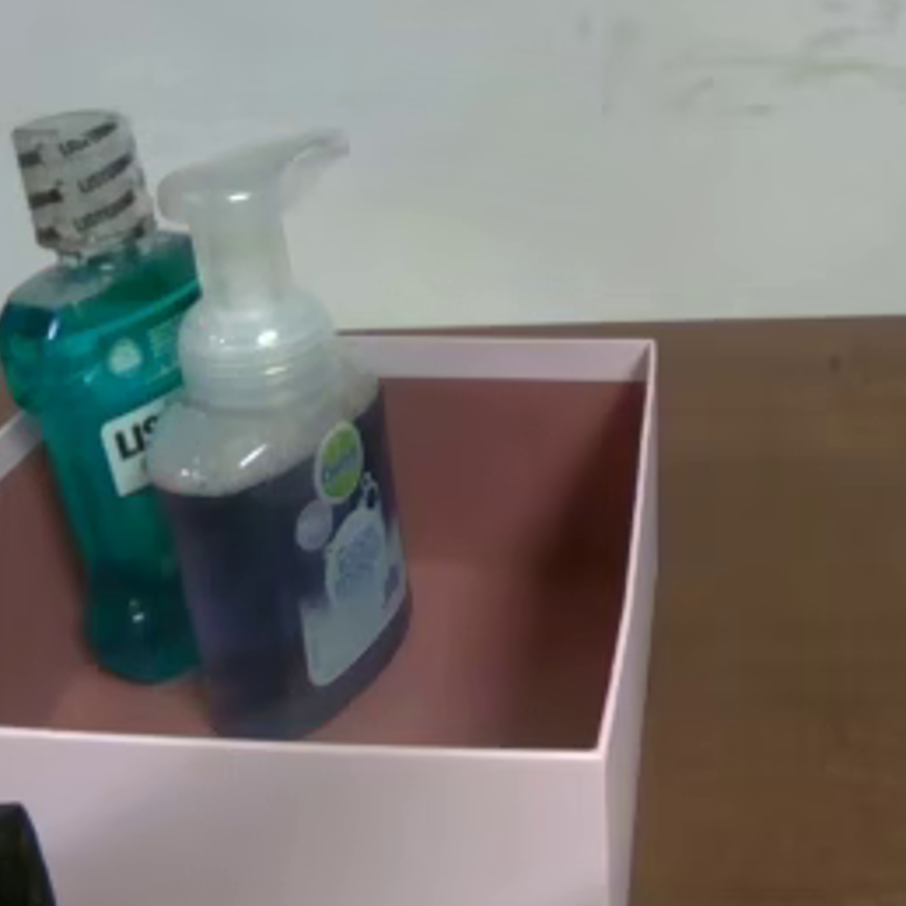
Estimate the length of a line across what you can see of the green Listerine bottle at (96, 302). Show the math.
Real size ≈ 16.8 cm
Endpoints: (93, 648), (98, 113)
Size in the image = √((98 − 93)² + (648 − 113)²) = 535 px
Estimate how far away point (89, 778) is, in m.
0.226
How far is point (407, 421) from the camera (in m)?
0.397
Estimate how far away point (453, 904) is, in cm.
23.5
